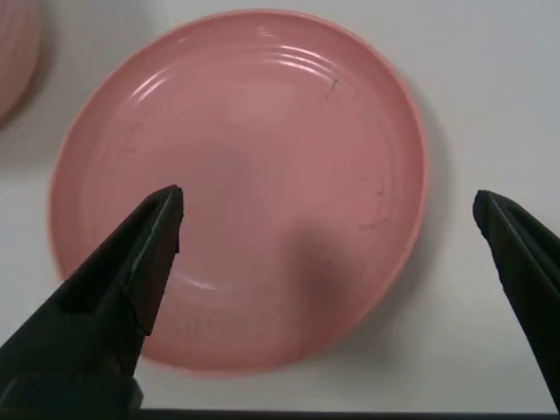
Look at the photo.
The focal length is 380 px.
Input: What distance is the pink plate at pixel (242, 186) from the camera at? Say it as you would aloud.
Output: Twenty centimetres.
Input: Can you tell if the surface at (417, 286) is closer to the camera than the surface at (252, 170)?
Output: Yes.
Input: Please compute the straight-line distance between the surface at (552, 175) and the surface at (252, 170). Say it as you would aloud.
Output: Fifteen centimetres.
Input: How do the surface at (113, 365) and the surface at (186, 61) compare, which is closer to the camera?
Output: The surface at (113, 365).
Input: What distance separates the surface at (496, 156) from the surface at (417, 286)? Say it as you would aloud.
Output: Eight centimetres.
